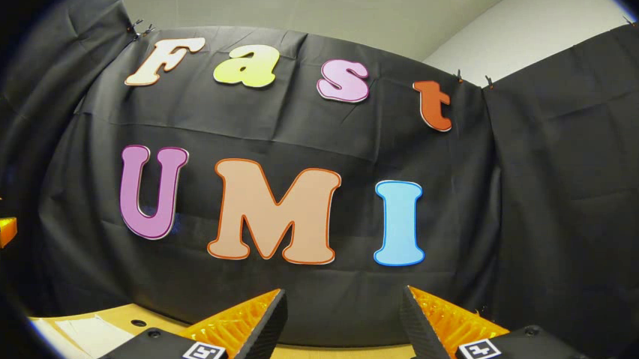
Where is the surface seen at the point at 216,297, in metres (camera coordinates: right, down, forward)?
(-0.329, 0.407, 0.613)

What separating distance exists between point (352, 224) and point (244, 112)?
0.55 metres

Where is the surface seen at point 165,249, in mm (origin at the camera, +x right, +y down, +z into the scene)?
(-493, 242, 618)

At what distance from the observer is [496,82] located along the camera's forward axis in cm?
95.0

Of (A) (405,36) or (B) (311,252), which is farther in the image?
(A) (405,36)

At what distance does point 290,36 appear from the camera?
88.9 centimetres

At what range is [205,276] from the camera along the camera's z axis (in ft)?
2.05

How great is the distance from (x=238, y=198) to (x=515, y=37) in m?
2.07

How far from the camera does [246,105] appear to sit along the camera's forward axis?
767 millimetres

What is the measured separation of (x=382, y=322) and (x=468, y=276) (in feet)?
1.19

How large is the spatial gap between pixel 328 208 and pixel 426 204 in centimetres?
33.4

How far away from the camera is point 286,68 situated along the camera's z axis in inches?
32.85

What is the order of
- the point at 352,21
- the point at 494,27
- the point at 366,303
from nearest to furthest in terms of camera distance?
the point at 366,303 < the point at 494,27 < the point at 352,21

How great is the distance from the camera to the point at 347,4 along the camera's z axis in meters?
1.76

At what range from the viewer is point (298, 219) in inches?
26.93

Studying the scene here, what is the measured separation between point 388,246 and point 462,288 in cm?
35.0

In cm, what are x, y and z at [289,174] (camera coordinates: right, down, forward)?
(-9.2, -1.8, 71.6)

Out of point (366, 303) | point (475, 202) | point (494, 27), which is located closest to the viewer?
point (366, 303)

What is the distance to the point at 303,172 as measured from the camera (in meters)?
0.72

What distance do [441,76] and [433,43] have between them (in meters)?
1.68

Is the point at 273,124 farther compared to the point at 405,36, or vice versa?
the point at 405,36

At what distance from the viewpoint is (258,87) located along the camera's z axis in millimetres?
787
